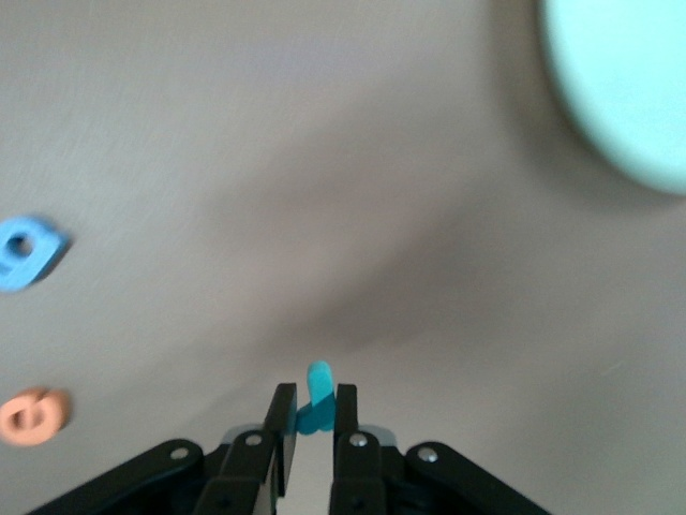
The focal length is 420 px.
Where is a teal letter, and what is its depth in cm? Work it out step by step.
Pixel: (316, 400)
Edges: (314, 432), (320, 361)
Apparent size = sqrt((320 - 314)^2 + (432 - 361)^2) = 71 px
True size ≈ 2.7 cm
Distance from the camera = focal length * true size / apparent size = 420 * 2.7 / 71 = 16.0 cm
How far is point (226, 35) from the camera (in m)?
0.18
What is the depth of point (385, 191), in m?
0.21
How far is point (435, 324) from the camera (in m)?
0.23
